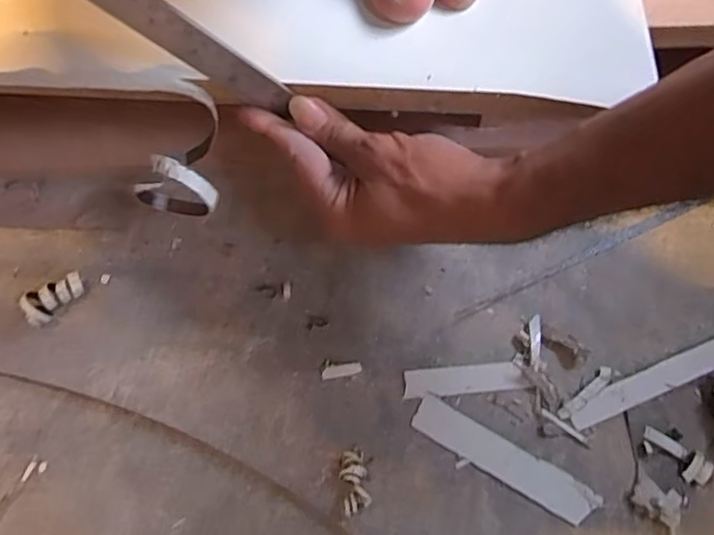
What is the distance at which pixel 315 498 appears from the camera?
0.369 meters

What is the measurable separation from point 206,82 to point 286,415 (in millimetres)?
218

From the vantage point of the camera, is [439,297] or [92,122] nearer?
[439,297]

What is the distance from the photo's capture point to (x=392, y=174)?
12.21 inches

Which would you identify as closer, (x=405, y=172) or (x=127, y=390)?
(x=405, y=172)

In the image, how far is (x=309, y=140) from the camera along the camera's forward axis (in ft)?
1.110

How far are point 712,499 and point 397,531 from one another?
20.3cm

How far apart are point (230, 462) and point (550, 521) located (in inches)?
8.23

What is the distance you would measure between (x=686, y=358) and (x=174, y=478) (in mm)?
359

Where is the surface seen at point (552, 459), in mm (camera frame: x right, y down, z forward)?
(129, 126, 375)

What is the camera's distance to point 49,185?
47.2cm

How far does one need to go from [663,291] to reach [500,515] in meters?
0.206

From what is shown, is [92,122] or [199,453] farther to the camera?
[92,122]

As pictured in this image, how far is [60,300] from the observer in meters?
0.422

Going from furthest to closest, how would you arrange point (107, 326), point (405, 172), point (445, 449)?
1. point (107, 326)
2. point (445, 449)
3. point (405, 172)

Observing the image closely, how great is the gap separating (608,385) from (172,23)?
1.144ft

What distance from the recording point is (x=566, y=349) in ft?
1.305

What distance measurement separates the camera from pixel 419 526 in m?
0.362

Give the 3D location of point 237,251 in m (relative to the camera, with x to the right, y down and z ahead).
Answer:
(-0.091, -0.012, 0.445)

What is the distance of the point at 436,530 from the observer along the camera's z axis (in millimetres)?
361

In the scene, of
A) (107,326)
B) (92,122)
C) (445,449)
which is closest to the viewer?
(445,449)

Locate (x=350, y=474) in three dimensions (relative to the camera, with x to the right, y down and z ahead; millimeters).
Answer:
(-4, 131, 366)

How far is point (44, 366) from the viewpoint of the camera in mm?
413
